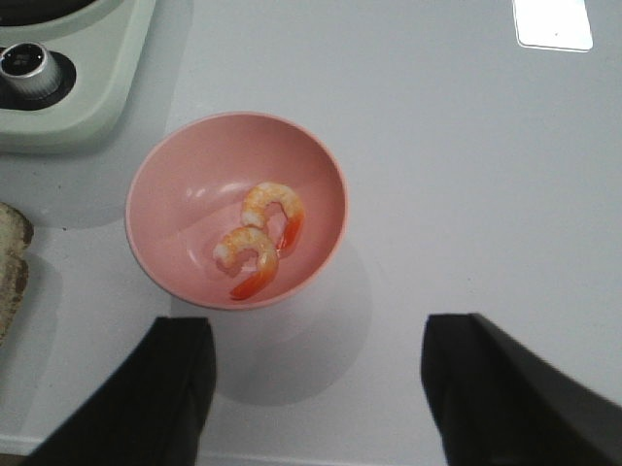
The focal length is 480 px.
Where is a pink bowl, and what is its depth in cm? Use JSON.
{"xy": [190, 184], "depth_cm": 33.1}
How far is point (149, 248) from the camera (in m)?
0.291
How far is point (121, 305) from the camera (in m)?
0.325
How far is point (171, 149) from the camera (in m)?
0.312
